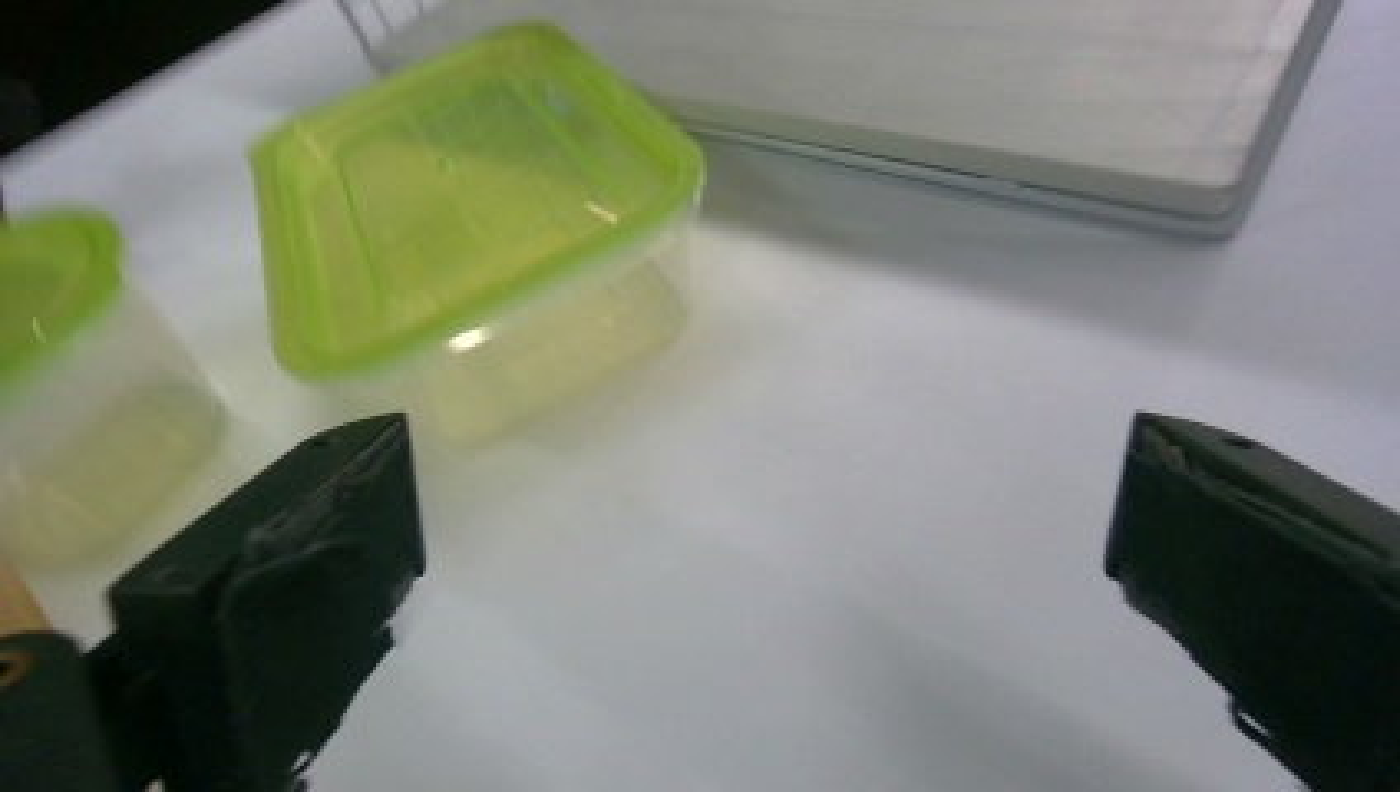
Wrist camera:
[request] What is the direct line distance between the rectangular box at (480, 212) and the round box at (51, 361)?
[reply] about 133 mm
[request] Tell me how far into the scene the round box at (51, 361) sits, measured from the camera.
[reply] about 168 mm
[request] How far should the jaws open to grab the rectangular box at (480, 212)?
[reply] about 110 mm
